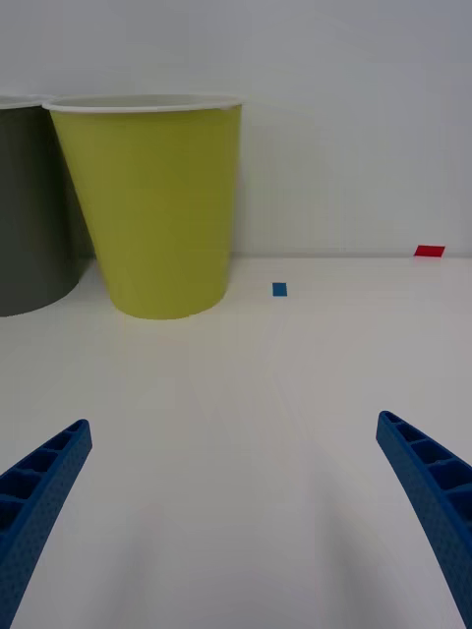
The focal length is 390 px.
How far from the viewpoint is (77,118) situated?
0.334m

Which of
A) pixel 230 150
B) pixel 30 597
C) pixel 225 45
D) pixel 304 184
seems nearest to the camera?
pixel 30 597

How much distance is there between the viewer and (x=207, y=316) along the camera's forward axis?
0.474 meters

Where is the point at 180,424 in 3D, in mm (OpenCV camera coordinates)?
(-44, 92, 332)

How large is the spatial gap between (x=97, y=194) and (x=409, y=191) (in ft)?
1.428

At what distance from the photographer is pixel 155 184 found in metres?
0.365

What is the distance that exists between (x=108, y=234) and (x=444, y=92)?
0.458 m

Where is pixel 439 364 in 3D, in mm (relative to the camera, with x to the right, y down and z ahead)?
(214, 48, 396)

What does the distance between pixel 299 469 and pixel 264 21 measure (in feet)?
1.635

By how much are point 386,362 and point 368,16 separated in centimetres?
40.5

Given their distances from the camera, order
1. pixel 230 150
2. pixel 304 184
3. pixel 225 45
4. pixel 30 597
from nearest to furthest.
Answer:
1. pixel 30 597
2. pixel 230 150
3. pixel 225 45
4. pixel 304 184

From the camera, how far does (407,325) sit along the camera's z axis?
0.456m

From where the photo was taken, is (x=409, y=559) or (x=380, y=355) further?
(x=380, y=355)

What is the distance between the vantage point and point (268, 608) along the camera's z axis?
21.7 centimetres

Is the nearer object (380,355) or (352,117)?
(380,355)

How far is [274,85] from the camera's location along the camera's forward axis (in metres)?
0.489

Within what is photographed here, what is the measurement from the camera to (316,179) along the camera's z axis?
1.813 feet

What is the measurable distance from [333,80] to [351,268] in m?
0.254

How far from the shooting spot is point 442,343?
0.427 m

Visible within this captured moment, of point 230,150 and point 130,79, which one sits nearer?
point 230,150

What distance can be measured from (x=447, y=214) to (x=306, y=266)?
8.99 inches

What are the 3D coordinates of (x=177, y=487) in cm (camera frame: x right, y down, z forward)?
(-4.0, 12.5, 28.1)

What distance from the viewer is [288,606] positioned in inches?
8.57
